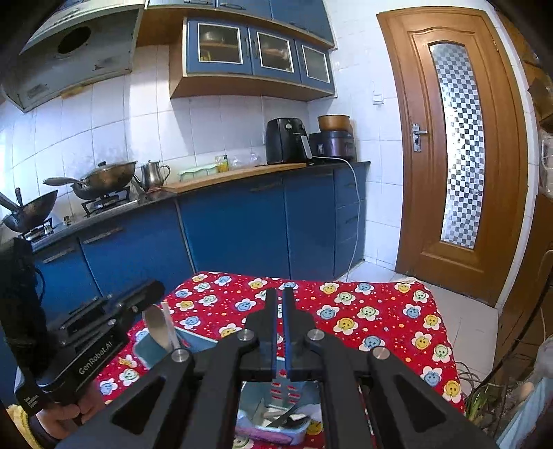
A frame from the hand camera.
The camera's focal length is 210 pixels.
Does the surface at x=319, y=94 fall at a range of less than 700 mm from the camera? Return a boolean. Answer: False
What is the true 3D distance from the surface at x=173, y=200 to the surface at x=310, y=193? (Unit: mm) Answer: ~663 mm
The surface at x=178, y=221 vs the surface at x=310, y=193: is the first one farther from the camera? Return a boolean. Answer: False
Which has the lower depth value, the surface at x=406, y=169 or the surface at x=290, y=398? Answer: The surface at x=290, y=398
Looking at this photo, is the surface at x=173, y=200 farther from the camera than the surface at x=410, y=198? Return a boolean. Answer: False
